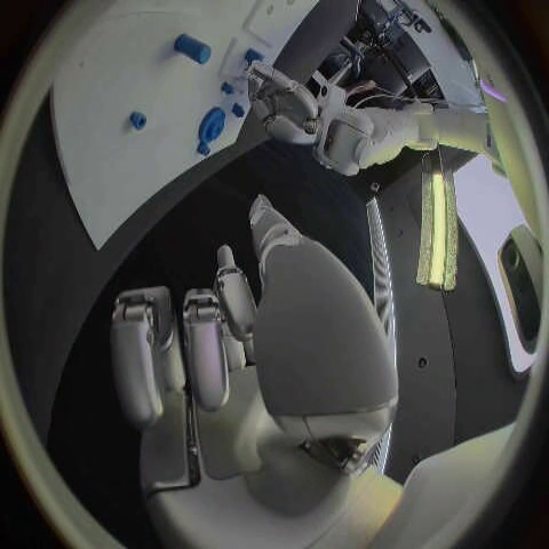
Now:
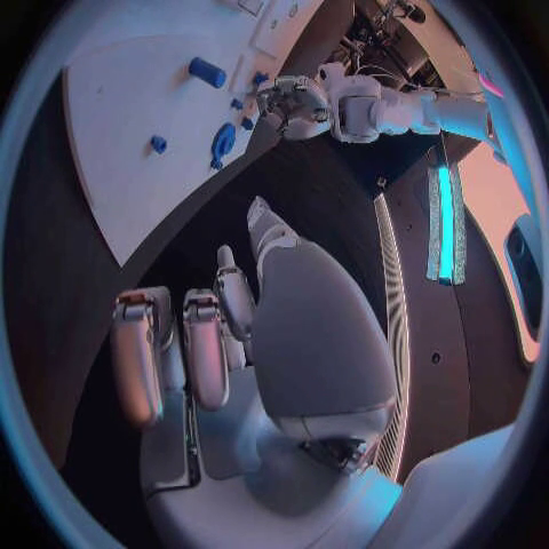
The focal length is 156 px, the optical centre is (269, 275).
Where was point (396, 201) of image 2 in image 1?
[388, 207]
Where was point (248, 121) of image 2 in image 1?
[239, 108]
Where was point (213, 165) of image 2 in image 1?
[200, 150]
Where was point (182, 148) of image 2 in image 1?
[166, 127]
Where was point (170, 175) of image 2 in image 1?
[153, 156]
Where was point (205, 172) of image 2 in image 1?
[192, 156]
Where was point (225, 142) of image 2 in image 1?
[213, 127]
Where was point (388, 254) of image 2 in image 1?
[378, 258]
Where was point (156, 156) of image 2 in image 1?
[135, 133]
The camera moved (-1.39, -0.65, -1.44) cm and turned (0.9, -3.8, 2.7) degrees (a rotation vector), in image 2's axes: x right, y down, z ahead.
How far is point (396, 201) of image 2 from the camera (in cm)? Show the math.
Match in image 1: (388, 207)
Lens distortion: too large to triangulate
Depth ≈ 202.0 cm
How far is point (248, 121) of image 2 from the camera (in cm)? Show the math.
Match in image 1: (239, 108)
Lens distortion: too large to triangulate
Depth ≈ 27.7 cm
